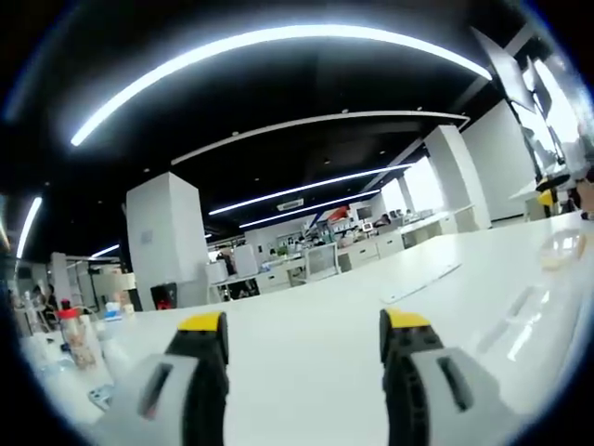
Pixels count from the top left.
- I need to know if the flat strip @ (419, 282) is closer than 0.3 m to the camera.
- no
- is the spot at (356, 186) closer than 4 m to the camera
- no
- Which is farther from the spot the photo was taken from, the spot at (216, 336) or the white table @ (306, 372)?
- The white table @ (306, 372) is the more distant one.
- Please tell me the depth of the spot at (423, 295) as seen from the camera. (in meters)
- That's 0.39 m.
